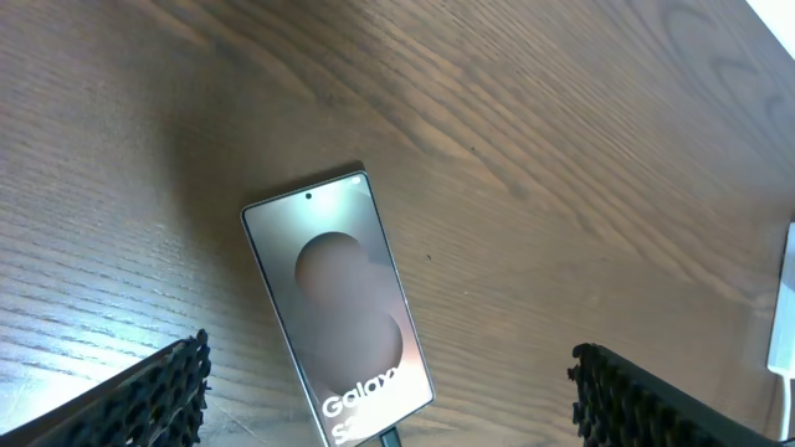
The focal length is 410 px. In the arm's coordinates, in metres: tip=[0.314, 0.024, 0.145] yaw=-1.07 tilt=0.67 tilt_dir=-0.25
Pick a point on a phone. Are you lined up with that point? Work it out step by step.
Phone: pixel (313, 229)
Spot straight below the gripper: (272, 287)
Offset right in the image: about 0.023 m
Offset up in the image: about 0.033 m
Image right, in the arm's axes = (cos(yaw), sin(yaw)) = (cos(-1.07), sin(-1.07)) = (0.480, -0.877)
Image up, in the arm's axes = (-sin(yaw), cos(yaw)) = (0.877, 0.480)
Move = offset right * image right + offset up * image up = 0.023 * (0.480, -0.877) + 0.033 * (0.877, 0.480) = (0.040, -0.004) m
New position = tip + move = (0.314, 0.024) + (0.040, -0.004) = (0.354, 0.020) m
Distance to move = sqrt(0.040^2 + (-0.004)^2) = 0.040 m
Lined up (within 0.02 m)? 0.040 >= 0.02, so no
